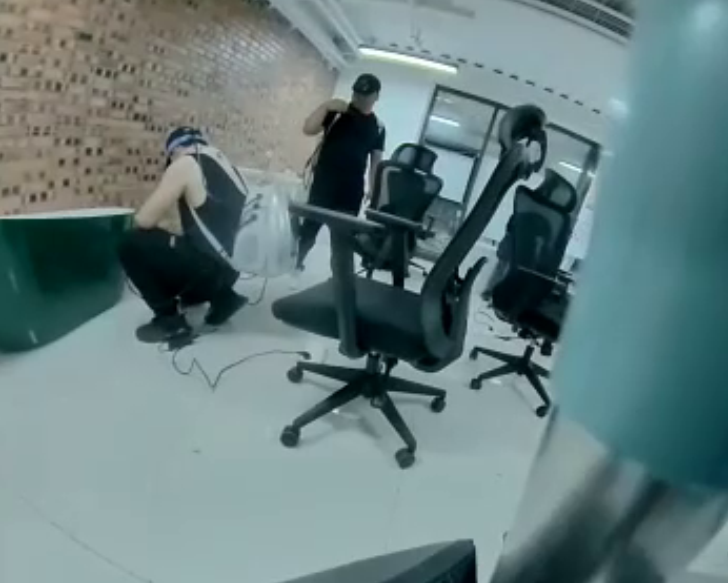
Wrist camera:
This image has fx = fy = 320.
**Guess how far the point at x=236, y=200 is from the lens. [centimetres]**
around 167.7 centimetres

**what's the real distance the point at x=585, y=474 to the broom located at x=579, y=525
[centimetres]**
around 1.2 centimetres

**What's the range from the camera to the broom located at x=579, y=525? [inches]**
around 1.6 inches

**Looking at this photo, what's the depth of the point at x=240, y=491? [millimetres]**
around 823 millimetres

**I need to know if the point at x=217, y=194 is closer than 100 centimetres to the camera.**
no

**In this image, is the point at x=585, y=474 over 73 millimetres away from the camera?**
no

